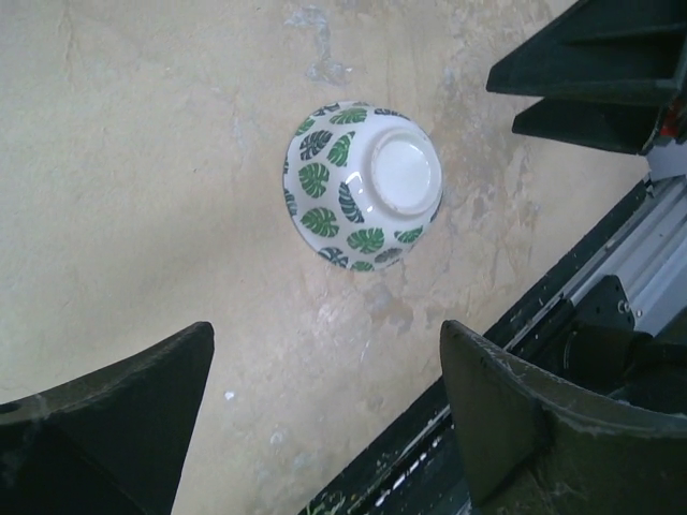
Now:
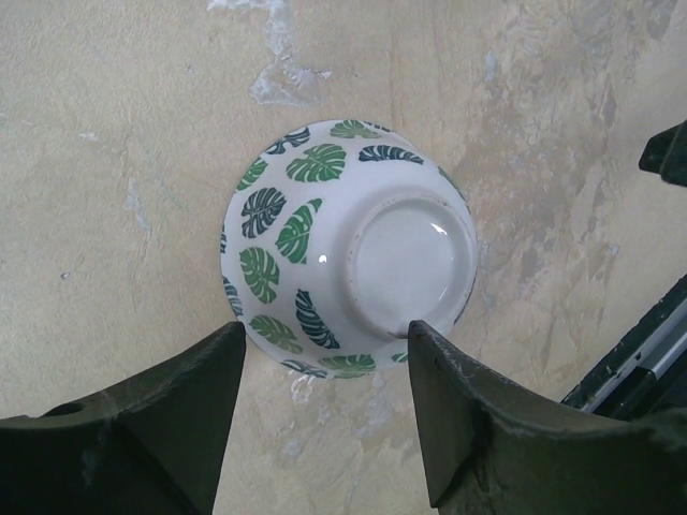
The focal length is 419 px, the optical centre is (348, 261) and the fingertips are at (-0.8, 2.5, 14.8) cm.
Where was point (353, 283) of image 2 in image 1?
[375, 174]
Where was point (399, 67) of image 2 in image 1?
[392, 70]
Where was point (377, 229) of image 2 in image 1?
[387, 149]
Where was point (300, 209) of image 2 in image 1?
[342, 137]
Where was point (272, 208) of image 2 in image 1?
[323, 140]
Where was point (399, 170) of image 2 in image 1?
[397, 120]
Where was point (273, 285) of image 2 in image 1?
[324, 183]
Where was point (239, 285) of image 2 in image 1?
[297, 192]
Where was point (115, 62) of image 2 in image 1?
[232, 49]
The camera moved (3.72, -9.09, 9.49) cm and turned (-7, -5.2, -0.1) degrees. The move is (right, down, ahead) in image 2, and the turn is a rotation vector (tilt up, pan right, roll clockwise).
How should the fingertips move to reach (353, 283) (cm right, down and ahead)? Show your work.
Same point in image 1: (375, 174)
Lens distortion: small
Corrected for the turn = (375, 174) rotated by (7, 5.2, 0.1) degrees = (415, 118)
Parallax in y = 118 - 283 = -165 px
Pixels from centre = 118 - 261 = -143 px
Depth = (focal length · move down - pixels from centre · move ahead) / parallax = (419 · (-9.09) - (-143) · 9.49) / (-165) = (-3808.71 - (-1357.07)) / (-165) = -2451.64 / (-165) = 14.9 cm
Right of the camera = (x - centre x) · depth / focal length = (353 - 348) · 14.9 / 419 = 0.2 cm
Down from the camera = (y - centre y) · depth / focal length = (283 - 261) · 14.9 / 419 = 0.8 cm
Offset = (right, down, depth) - fingertips = (0.2, 0.8, 14.9) - (-0.8, 2.5, 14.8) = (1.0, -1.7, 0.1) cm
Between the fingers? maybe
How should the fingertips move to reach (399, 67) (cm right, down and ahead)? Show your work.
Same point in image 1: (392, 70)
Lens distortion: small
Corrected for the turn = (392, 70) rotated by (7, 5.2, 0.1) degrees = (436, 1)
Parallax in y = 1 - 67 = -66 px
Pixels from centre = 1 - 261 = -260 px
Depth = (focal length · move down - pixels from centre · move ahead) / parallax = (419 · (-9.09) - (-260) · 9.49) / (-66) = (-3808.71 - (-2467.4)) / (-66) = -1341.31 / (-66) = 20.3 cm
Right of the camera = (x - centre x) · depth / focal length = (399 - 348) · 20.3 / 419 = 2.5 cm
Down from the camera = (y - centre y) · depth / focal length = (67 - 261) · 20.3 / 419 = -9.4 cm
Offset = (right, down, depth) - fingertips = (2.5, -9.4, 20.3) - (-0.8, 2.5, 14.8) = (3.3, -11.9, 5.5) cm
Between the fingers? no
